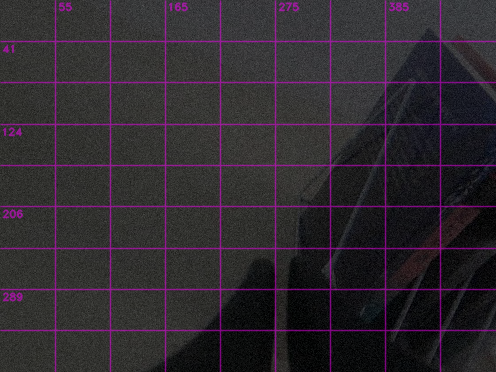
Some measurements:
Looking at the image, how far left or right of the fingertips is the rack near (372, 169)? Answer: It comes to 0.067 m right.
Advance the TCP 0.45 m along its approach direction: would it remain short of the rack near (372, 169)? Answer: no
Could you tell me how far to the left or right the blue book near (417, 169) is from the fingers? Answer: Roughly 0.085 m right.
